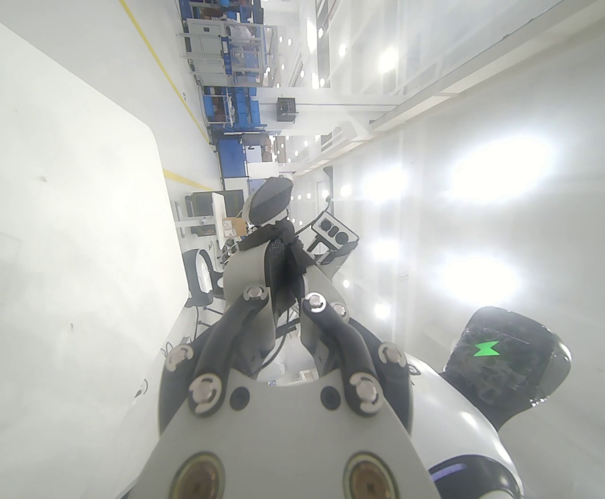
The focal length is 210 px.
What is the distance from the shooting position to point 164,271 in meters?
0.636

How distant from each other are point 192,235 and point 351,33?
5735 millimetres

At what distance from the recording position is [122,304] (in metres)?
0.420

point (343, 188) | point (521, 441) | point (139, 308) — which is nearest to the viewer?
point (139, 308)

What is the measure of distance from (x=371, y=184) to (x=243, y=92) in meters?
3.863

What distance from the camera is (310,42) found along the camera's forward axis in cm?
527.2

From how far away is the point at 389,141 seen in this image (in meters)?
4.874

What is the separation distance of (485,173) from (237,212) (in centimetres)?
377.0

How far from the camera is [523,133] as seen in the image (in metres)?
2.759

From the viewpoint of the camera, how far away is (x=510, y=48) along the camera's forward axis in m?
2.503

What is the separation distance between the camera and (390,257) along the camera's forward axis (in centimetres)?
502.1

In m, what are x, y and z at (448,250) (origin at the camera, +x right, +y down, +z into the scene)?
(2.831, 0.049, 3.792)

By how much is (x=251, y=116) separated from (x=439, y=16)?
3906 mm

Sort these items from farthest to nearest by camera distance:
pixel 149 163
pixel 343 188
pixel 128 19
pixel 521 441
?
pixel 343 188
pixel 521 441
pixel 128 19
pixel 149 163

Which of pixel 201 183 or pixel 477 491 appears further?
pixel 201 183

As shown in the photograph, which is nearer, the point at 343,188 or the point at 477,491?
the point at 477,491

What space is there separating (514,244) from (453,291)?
120.8 cm

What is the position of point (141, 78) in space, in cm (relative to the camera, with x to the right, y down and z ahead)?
(-146.6, -165.5, 206.0)

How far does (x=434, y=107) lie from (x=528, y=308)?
3583 mm

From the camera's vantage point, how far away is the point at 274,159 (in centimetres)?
682.3

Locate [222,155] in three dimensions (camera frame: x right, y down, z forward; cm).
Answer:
(-193.7, -260.4, 594.4)

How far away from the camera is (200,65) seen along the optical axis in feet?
13.469
